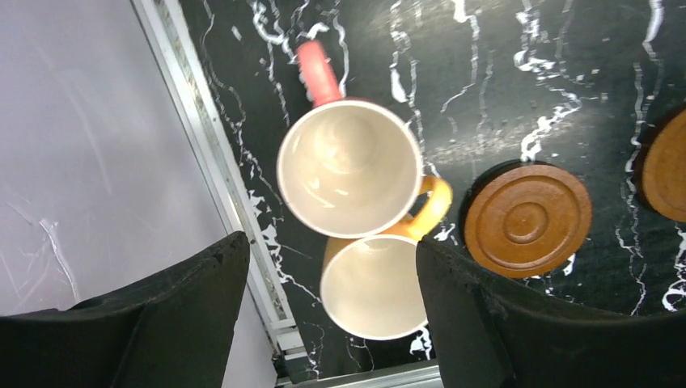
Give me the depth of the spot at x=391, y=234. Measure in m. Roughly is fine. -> Approximately 0.21 m.
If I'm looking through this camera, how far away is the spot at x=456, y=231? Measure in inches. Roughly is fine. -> The depth is 13 in.
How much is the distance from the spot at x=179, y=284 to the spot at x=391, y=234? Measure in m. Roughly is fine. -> That's roughly 0.15 m.
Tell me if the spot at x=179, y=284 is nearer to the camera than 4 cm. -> No
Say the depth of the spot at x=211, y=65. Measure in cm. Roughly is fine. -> Roughly 28 cm.
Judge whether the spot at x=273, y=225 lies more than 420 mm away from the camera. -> No
